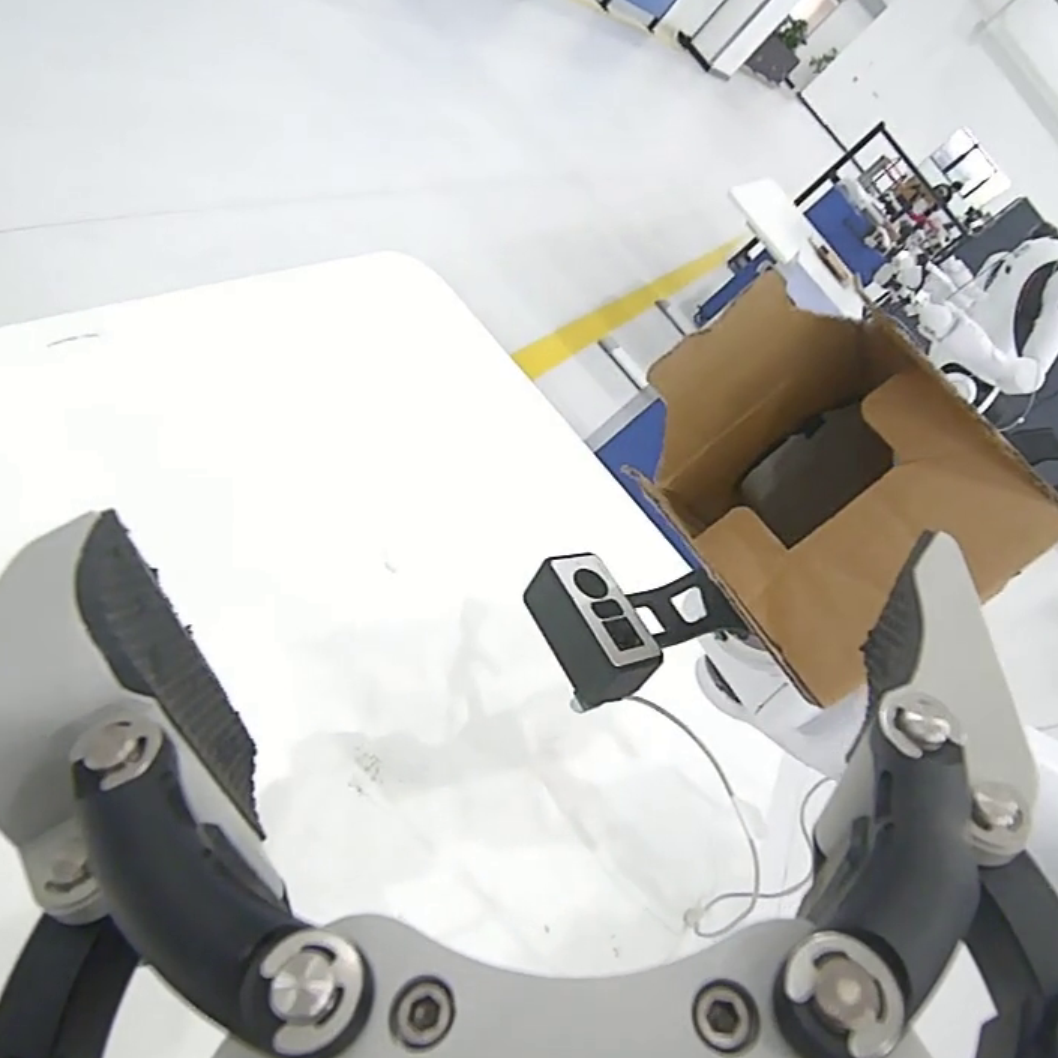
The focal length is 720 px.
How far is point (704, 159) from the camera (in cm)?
505.4
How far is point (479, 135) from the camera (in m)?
2.785
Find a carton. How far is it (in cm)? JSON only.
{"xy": [899, 462], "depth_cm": 19.4}
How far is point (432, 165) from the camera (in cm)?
239.4
